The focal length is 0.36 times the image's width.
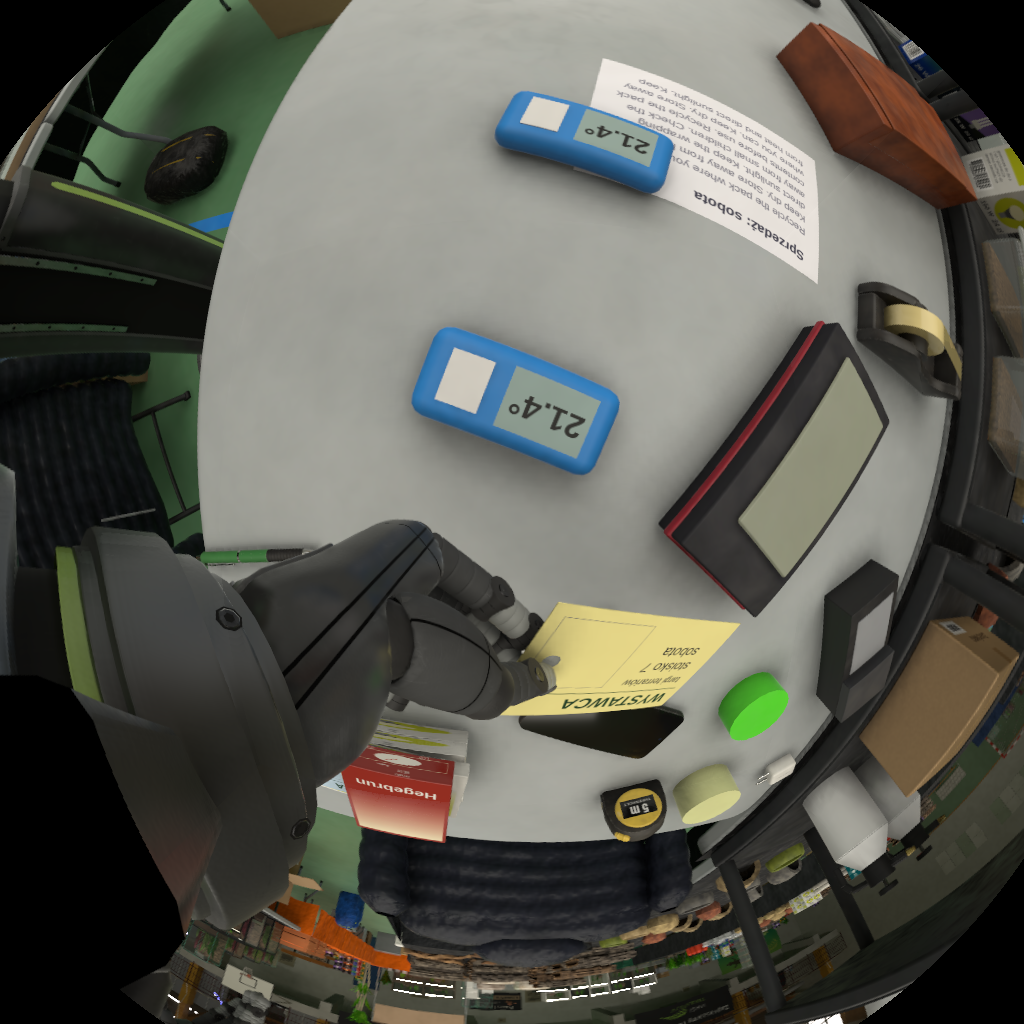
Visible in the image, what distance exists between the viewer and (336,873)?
6.625ft

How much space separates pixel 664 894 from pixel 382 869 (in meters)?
0.528

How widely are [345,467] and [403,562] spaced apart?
16.7 centimetres

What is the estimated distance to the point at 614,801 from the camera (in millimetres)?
322

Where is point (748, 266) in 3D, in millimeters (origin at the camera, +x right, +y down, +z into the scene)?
(169, -176, 188)

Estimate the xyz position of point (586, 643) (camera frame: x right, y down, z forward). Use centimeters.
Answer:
(3.0, 5.3, 14.2)

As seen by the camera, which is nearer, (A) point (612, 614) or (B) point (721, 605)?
(A) point (612, 614)

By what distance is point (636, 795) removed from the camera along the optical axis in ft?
1.050

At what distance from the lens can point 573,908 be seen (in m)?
0.400

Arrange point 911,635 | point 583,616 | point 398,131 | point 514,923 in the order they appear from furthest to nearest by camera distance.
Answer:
point 514,923
point 911,635
point 398,131
point 583,616

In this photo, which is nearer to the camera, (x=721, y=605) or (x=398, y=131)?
(x=398, y=131)

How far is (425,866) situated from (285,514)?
2.324 ft

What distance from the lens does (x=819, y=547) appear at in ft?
0.832

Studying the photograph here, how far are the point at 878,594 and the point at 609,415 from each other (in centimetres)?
32.0

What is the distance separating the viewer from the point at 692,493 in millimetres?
225

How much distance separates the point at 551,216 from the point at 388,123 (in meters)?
0.150

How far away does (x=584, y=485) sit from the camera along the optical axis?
23.4 centimetres

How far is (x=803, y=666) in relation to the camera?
297 mm

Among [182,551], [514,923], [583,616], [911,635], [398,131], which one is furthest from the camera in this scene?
[182,551]

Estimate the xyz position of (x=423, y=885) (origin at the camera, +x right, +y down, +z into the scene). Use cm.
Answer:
(-16.3, 68.6, 42.4)

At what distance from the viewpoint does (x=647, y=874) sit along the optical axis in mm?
476

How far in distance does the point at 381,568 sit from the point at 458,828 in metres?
0.500

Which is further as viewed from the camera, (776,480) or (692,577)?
(692,577)
